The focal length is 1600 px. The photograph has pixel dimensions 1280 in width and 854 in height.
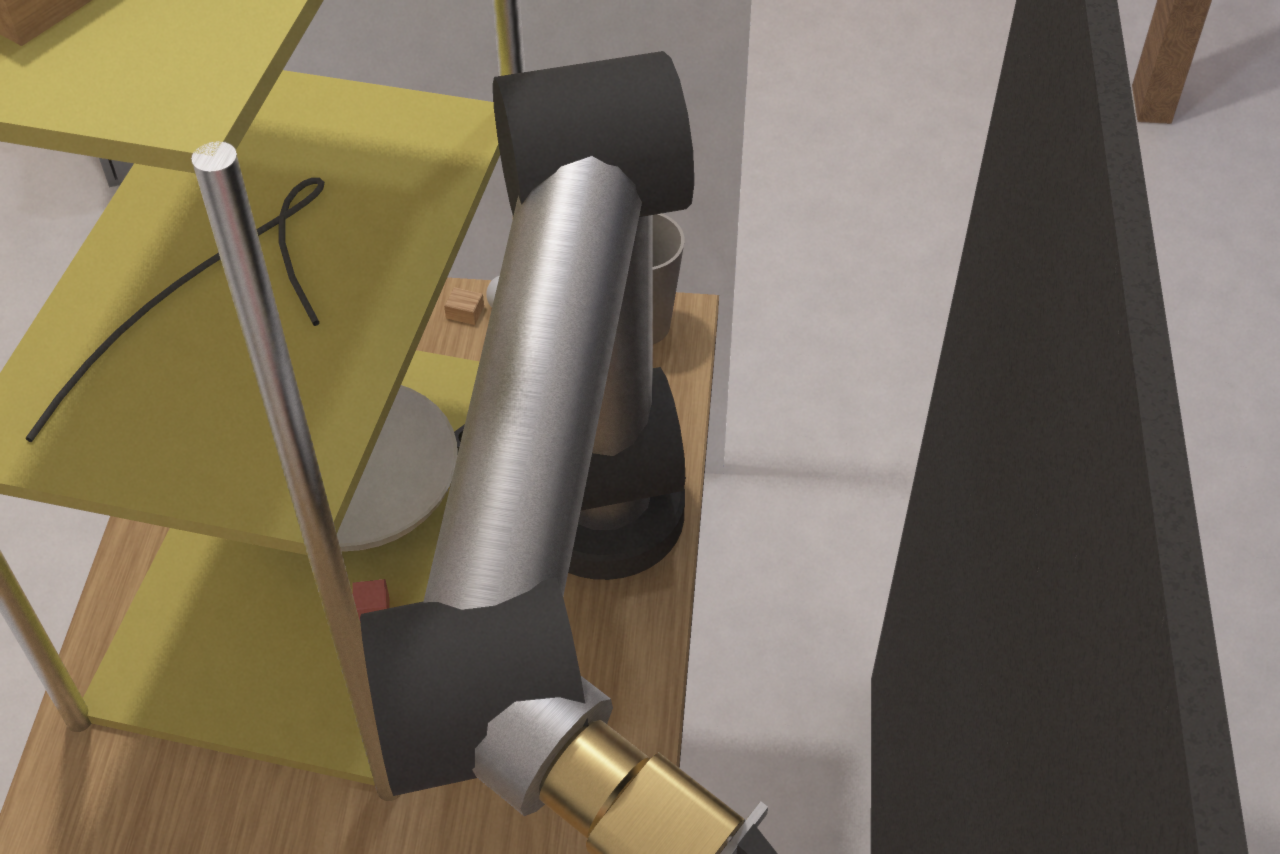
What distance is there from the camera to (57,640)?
215.3 centimetres

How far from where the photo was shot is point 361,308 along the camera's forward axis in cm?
110.0

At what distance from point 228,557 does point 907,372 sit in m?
1.344

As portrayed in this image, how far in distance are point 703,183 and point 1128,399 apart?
1121 millimetres

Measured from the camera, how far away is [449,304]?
152.3 centimetres

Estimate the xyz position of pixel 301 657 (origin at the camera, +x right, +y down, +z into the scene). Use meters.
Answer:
(-0.272, 0.185, 1.288)

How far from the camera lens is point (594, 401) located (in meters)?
0.976

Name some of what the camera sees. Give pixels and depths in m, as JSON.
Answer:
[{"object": "block", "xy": [464, 306], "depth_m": 1.521}]

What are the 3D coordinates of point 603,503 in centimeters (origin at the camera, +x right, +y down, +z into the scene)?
(-2.9, 6.2, 129.1)

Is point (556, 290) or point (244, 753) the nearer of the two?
point (556, 290)

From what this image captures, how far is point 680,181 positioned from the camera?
103.5 cm

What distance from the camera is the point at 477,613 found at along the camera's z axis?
35.25 inches

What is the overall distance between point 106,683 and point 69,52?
0.644 metres

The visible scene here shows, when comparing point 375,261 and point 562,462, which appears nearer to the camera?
point 562,462

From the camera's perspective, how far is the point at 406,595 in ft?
4.346

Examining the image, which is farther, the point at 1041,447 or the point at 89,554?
the point at 89,554

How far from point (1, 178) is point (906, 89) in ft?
5.185

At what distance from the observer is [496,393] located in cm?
95.6
